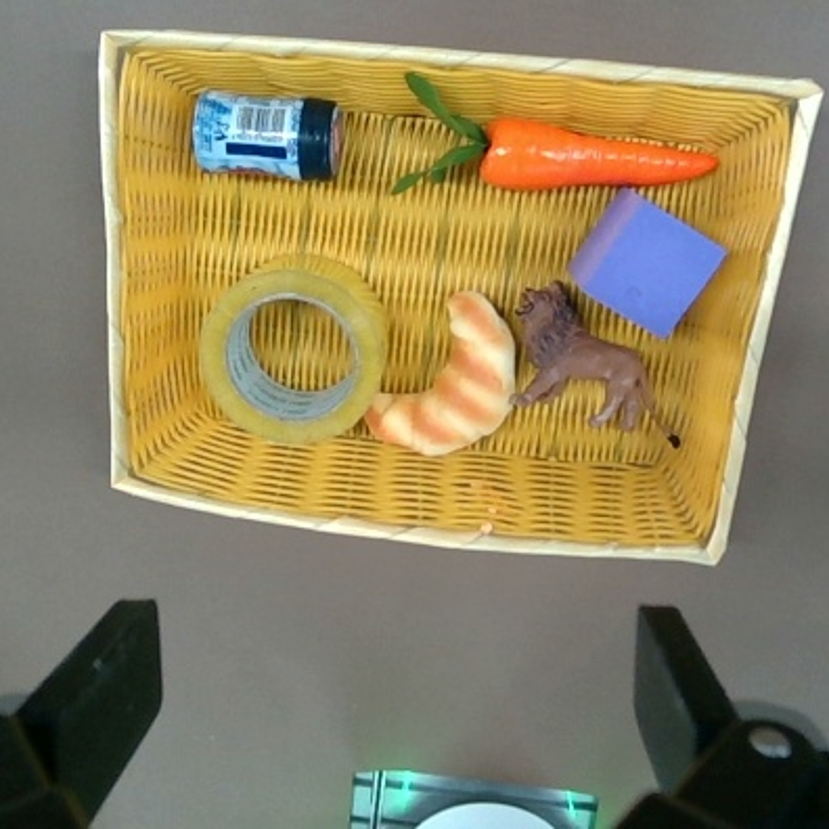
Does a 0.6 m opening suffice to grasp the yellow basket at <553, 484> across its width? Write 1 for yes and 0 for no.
1
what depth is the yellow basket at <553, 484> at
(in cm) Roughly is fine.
54 cm.
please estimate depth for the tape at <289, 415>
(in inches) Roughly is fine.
20 in.
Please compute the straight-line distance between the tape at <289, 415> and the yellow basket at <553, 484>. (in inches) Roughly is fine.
7 in.
